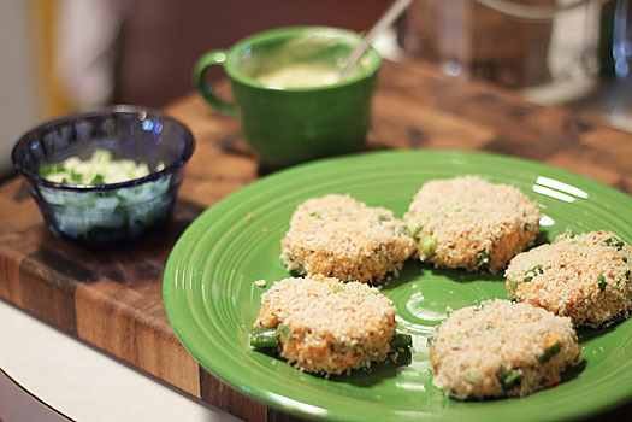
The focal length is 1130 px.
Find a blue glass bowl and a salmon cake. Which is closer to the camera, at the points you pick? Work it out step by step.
Blue glass bowl: at (106, 200), depth ≈ 65.5 cm
Salmon cake: at (501, 350), depth ≈ 54.3 cm
Compare the depths: 54.3 < 65.5
Answer: salmon cake
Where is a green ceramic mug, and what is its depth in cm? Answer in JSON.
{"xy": [295, 92], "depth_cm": 71.6}
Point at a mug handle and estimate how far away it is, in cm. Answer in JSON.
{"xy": [206, 85], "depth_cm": 78.6}
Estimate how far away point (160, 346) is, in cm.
61.0
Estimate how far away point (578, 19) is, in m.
0.898
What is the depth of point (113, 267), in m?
0.663
